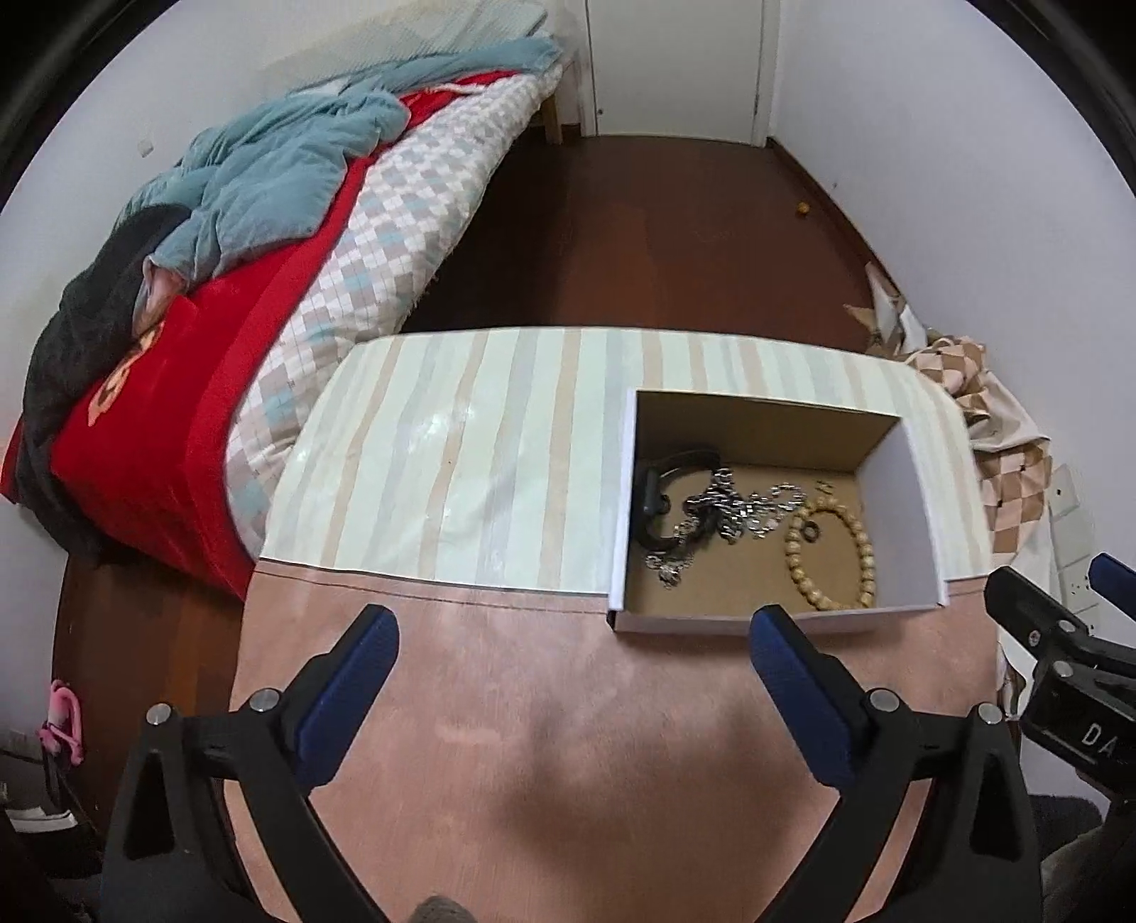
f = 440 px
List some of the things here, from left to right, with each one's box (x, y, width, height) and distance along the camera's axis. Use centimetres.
1. brown leather mat: [233, 562, 763, 361], 21.1 cm
2. striped tablecloth: [263, 328, 728, 266], 30.1 cm
3. white cardboard box: [608, 390, 340, 245], 25.2 cm
4. black wristwatch: [632, 449, 89, 104], 24.1 cm
5. silver metal chain: [645, 467, 161, 122], 26.5 cm
6. wooden bead bracelet: [785, 484, 90, 127], 25.9 cm

